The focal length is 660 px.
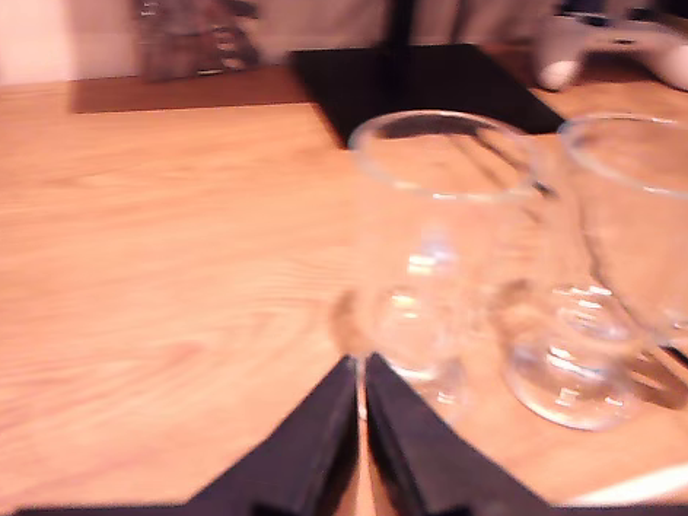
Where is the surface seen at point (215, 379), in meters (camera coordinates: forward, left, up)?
(0.272, 0.053, -0.050)

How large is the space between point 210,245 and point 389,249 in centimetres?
15.8

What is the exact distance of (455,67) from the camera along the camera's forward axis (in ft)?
1.891

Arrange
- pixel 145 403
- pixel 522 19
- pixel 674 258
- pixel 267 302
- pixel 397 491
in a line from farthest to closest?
pixel 522 19
pixel 267 302
pixel 145 403
pixel 674 258
pixel 397 491

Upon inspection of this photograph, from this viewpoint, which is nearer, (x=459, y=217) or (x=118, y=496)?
(x=459, y=217)

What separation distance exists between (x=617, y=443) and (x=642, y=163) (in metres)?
0.109

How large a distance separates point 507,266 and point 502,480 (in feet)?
0.906

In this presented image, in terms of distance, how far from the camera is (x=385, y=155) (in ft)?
0.729

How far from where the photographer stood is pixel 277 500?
8.1cm

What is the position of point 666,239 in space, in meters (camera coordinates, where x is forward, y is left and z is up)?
(0.220, -0.107, 0.006)

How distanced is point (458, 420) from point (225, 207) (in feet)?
0.613

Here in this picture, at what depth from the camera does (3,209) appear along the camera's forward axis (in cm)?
36.2

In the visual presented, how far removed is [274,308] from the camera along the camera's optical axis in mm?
311

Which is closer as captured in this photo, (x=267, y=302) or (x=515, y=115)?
(x=267, y=302)

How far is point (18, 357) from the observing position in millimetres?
274

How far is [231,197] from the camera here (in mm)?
388

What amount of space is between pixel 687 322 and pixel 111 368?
266mm

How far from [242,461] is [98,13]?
0.483 meters

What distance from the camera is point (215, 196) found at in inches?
15.29

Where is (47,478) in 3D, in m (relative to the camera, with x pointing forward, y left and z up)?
(0.230, 0.102, -0.076)

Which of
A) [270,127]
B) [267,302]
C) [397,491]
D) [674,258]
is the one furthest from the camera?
[270,127]

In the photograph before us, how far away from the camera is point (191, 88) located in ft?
1.693

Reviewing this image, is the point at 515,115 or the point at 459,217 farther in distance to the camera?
the point at 515,115
